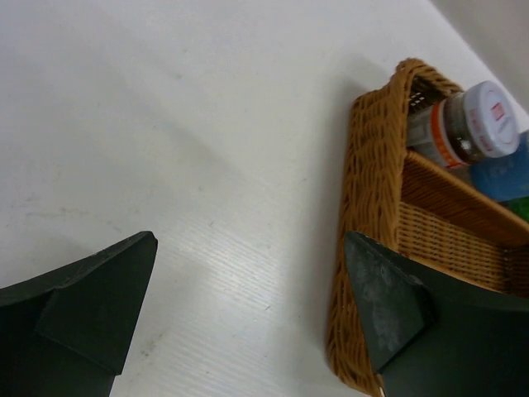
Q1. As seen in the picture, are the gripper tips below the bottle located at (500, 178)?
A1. yes

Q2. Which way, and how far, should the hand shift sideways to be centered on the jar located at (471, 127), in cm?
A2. 16.9 cm right

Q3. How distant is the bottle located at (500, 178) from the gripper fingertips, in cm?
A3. about 27.5 cm

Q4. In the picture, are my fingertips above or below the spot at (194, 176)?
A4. below

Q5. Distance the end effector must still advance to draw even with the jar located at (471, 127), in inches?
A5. about 4.7 in

